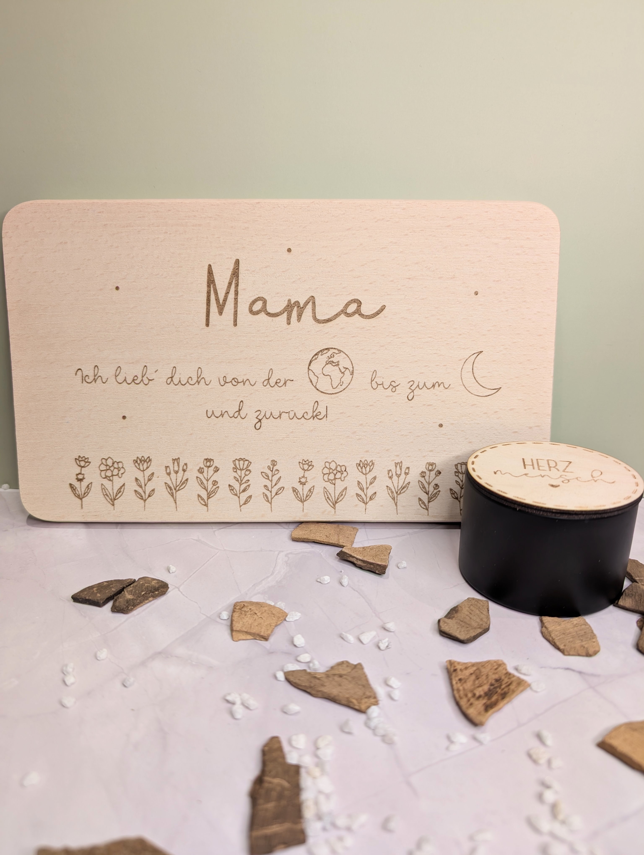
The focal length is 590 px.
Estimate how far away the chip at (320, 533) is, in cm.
26.8
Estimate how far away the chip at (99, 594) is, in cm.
22.7
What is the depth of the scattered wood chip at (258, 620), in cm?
21.2
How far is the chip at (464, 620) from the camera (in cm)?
21.3
